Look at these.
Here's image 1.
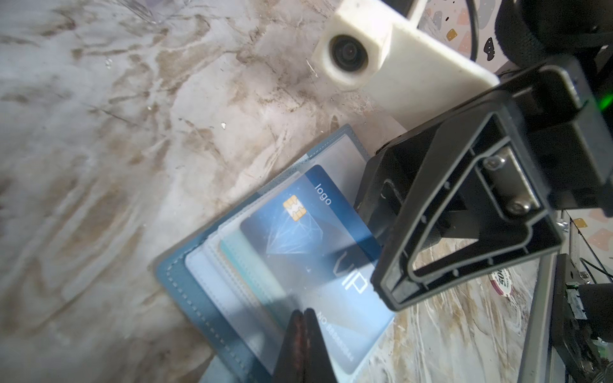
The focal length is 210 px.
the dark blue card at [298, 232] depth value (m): 0.11
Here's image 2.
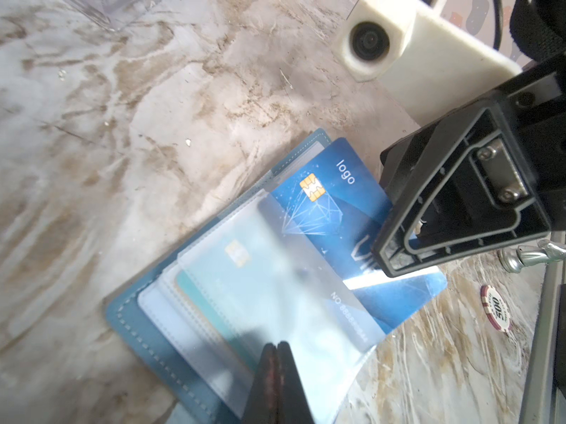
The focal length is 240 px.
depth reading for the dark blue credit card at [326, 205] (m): 0.12
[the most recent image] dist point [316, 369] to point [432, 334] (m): 0.12
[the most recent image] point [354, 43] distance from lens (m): 0.13
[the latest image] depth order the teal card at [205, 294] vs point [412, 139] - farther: point [412, 139]
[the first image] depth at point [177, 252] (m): 0.09
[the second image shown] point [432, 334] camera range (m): 0.17
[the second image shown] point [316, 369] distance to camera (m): 0.10
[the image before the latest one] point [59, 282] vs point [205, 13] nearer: point [59, 282]
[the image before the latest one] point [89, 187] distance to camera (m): 0.09
